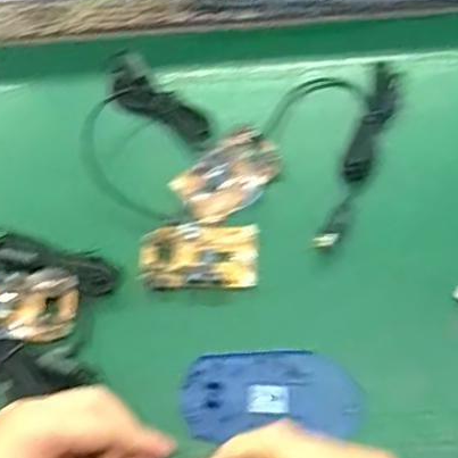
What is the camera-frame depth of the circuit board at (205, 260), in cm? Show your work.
Edges: (138, 257), (259, 255)
Actual size parallel to the image plane: about 8.5 cm
Size in pixels = sqrt((259 - 138)^2 + (257 - 255)^2) = 121 px
Focal length: about 640 px
Distance = focal length * actual size / size in pixels = 640 * 8.5 / 121 = 45.0 cm
